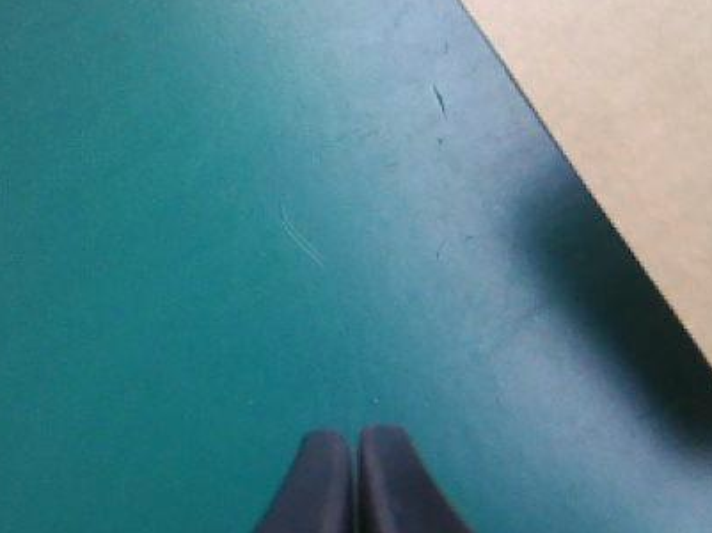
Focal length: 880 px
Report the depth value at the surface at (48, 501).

About 8.6 inches.

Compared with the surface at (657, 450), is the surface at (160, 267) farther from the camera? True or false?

True

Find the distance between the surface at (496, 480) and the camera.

Roughly 7.8 inches.

